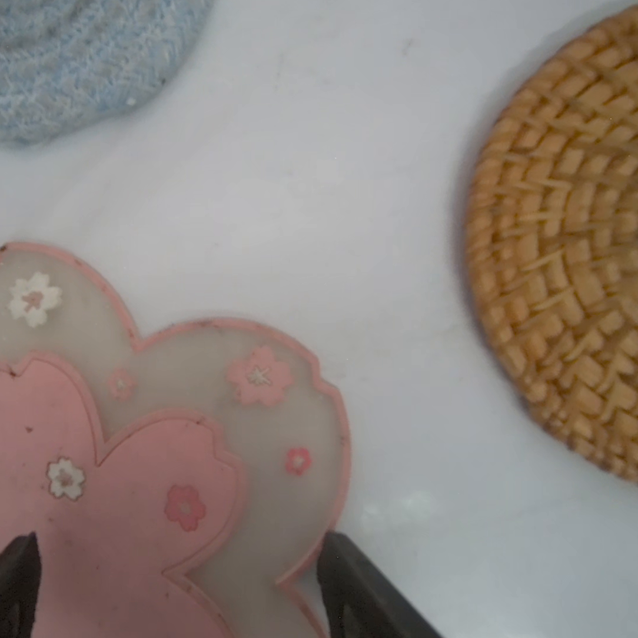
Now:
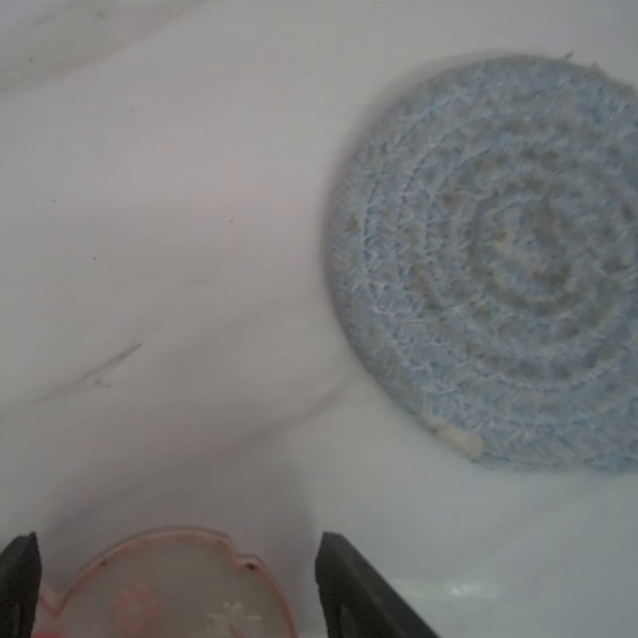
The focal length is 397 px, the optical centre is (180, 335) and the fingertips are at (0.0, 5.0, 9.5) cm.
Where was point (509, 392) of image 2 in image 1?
[8, 67]
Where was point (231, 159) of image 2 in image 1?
out of view
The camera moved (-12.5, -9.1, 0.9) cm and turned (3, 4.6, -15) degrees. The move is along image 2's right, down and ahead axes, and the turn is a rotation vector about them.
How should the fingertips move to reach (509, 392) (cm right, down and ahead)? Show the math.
In image 1: (8, 67)
Lens distortion: small
Corrected for the turn = (8, 67) rotated by (-3, -4.6, 15) degrees = (50, 50)
Disparity in x = 50 - 509 = -459 px
Pixels from centre = 50 - 180 = -130 px
Depth = (focal length * move right - pixels from centre * move ahead) / disparity = (397 * (-12.5) - (-130) * 0.9) / (-459) = (-4962.5 - (-117)) / (-459) = -4845.5 / (-459) = 10.6 cm
Right of the camera = (x - centre x) * depth / focal length = (509 - 180) * 10.6 / 397 = 8.8 cm
Down from the camera = (y - centre y) * depth / focal length = (392 - 335) * 10.6 / 397 = 1.5 cm
Offset = (right, down, depth) - fingertips = (8.8, 1.5, 10.6) - (0.0, 5.0, 9.5) = (8.8, -3.5, 1.1) cm
Between the fingers? no
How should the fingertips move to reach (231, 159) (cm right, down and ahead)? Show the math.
In image 1: out of view, so can't triangulate
Estimated depth: about 11.2 cm
Right of the camera: about 1.4 cm
Down from the camera: about -4.6 cm
Offset = (right, down, depth) - fingertips = (1.4, -4.6, 11.2) - (0.0, 5.0, 9.5) = (1.4, -9.6, 1.7) cm
Between the fingers? no
